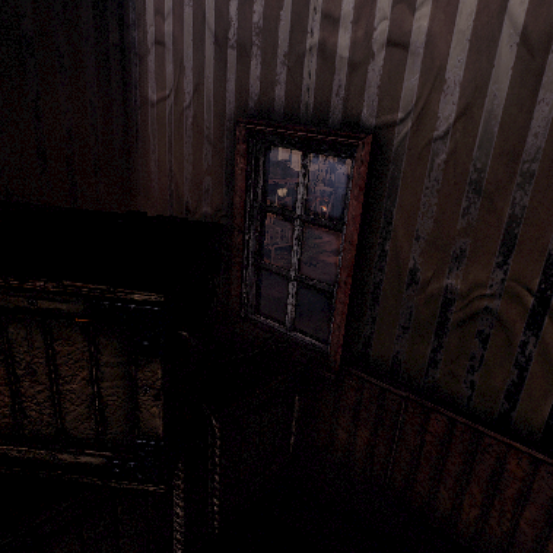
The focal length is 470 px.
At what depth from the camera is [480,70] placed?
2.21m

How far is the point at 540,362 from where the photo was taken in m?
2.30

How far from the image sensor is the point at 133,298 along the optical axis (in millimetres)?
1602

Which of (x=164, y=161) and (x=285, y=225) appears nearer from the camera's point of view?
(x=164, y=161)

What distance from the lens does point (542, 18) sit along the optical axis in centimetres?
201

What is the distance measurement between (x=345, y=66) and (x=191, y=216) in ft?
5.71

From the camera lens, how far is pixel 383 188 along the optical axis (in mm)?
2673

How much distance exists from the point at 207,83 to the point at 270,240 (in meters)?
22.2

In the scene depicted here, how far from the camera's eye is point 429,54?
2351 millimetres

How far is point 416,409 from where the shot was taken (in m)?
2.79

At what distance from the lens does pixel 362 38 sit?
2.57m

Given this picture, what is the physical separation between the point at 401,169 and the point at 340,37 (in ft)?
2.70

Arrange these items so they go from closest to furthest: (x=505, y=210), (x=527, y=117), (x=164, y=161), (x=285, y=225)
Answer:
(x=527, y=117) → (x=505, y=210) → (x=164, y=161) → (x=285, y=225)

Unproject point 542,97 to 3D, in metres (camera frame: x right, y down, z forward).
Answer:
(1.18, -0.80, 2.07)

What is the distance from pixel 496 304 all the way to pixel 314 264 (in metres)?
20.8

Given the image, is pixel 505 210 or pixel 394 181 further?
pixel 394 181

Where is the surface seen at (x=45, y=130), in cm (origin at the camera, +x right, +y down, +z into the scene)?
(-174, -110, 365)

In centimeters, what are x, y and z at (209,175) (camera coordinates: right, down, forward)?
(-50, -76, 361)

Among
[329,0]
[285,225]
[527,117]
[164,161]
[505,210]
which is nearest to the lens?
[527,117]

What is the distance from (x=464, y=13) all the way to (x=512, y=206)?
930 mm

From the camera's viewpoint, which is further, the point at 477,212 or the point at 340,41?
the point at 340,41

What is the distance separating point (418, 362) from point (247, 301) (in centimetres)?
142

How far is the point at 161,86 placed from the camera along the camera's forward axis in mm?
3743
